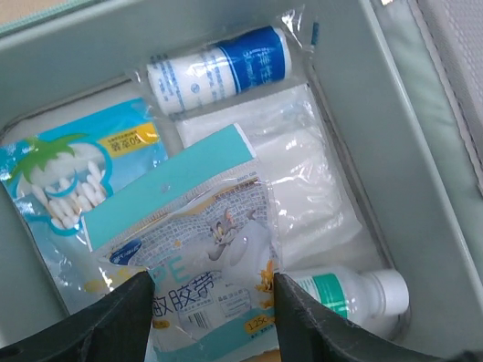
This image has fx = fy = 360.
Jaw opening for the blue label @ (256, 55), in m? Use a full sentence.

From the image, the width of the blue label @ (256, 55) is estimated at 0.032 metres.

Who is nearer to the camera, the blue label @ (256, 55) or the packet @ (203, 236)? Use a full sentence.

Weighing the blue label @ (256, 55) against the packet @ (203, 236) for camera distance, the nearer is the packet.

